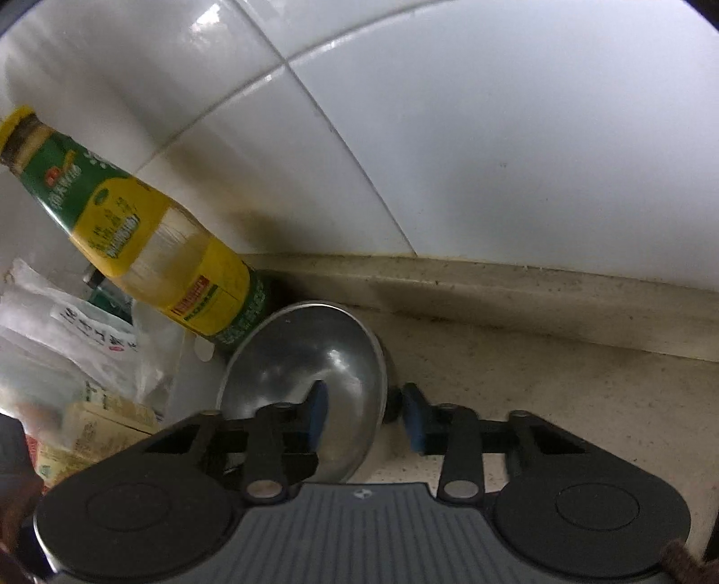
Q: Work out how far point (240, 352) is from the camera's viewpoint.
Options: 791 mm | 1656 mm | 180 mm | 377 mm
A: 180 mm
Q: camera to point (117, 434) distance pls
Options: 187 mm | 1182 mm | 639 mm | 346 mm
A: 187 mm
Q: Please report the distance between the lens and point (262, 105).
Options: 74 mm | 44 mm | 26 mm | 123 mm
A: 123 mm
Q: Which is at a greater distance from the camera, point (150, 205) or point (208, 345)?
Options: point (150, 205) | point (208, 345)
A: point (208, 345)
